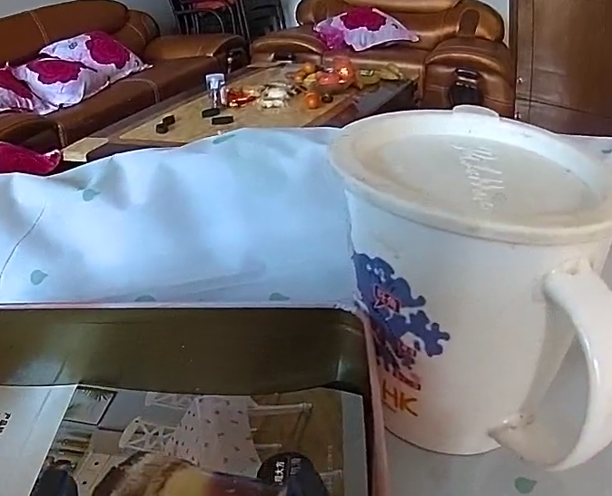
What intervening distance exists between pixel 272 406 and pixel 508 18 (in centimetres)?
412.7

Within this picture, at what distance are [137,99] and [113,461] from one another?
2.549m

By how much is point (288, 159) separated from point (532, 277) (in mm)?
159

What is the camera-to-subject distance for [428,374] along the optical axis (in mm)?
168

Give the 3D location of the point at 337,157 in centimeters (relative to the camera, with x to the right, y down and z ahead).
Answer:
(1.0, -2.7, 16.8)

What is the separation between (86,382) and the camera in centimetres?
20.4

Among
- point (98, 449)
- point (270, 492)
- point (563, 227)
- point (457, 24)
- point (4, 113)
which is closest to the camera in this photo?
point (270, 492)

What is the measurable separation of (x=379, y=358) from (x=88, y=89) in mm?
2620

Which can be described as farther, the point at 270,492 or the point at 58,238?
the point at 58,238

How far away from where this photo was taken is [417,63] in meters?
2.904

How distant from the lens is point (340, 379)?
0.646ft

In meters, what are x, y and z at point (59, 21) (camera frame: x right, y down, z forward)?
(-1.326, -1.372, 2.822)

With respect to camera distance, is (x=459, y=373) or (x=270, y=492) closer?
(x=270, y=492)

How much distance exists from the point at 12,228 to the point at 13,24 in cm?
295.7

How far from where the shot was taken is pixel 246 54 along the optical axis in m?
3.420

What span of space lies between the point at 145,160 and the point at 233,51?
3307 millimetres

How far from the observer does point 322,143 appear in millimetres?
285

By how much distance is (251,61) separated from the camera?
341.0 cm

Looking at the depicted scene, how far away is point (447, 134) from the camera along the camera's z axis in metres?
0.203

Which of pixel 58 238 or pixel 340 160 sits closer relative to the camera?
pixel 340 160

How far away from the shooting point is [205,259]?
25.1 cm

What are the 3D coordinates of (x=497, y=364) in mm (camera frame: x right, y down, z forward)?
(59, 32, 159)

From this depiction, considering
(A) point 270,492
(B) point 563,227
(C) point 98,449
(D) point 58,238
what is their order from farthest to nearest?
(D) point 58,238
(C) point 98,449
(B) point 563,227
(A) point 270,492
